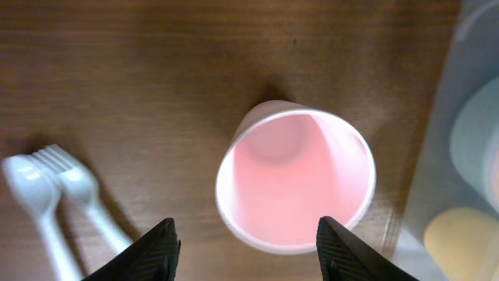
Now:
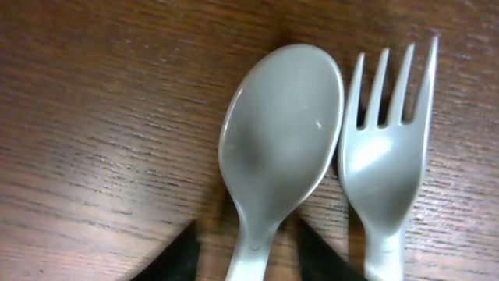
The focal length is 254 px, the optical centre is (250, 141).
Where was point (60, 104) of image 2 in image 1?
out of view
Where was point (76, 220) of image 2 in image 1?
out of view
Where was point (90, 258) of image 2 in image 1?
out of view
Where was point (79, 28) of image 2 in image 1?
out of view
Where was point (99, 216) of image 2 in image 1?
out of view
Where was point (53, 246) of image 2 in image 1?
out of view
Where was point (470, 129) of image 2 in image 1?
[110, 163]
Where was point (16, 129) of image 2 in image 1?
out of view
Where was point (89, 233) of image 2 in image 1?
out of view
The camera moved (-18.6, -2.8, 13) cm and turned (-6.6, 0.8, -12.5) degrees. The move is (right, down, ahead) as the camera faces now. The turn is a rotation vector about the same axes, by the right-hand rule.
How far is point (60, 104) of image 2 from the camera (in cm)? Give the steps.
Same point in image 1: out of view, so can't triangulate
Estimated depth ≈ 8.0 cm
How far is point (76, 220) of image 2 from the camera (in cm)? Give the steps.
Same point in image 1: out of view, so can't triangulate
Estimated depth ≈ 10.1 cm
